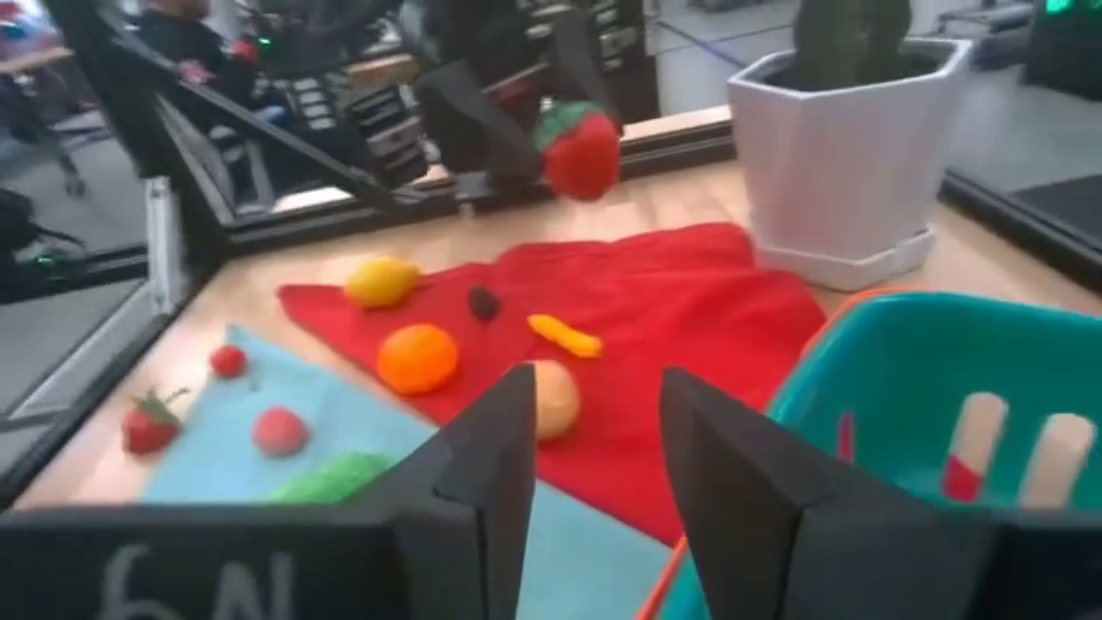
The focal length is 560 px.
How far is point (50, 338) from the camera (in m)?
2.11
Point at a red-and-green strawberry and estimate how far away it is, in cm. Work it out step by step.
Pixel: (150, 422)
Endpoints: (151, 451), (154, 391)
Size in the image = √((154 - 151)² + (451 - 391)²) = 60 px
Actual size ≈ 4.2 cm
Distance = focal length · actual size / size in the image = 560 · 4.2 / 60 = 39.2 cm
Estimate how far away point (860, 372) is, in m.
0.23
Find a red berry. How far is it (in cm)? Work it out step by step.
Pixel: (281, 433)
Endpoints: (261, 415), (297, 452)
Size in the image = √((297 - 261)² + (452 - 415)²) = 52 px
Actual size ≈ 3.3 cm
Distance = focal length · actual size / size in the image = 560 · 3.3 / 52 = 35.5 cm
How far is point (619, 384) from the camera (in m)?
0.35
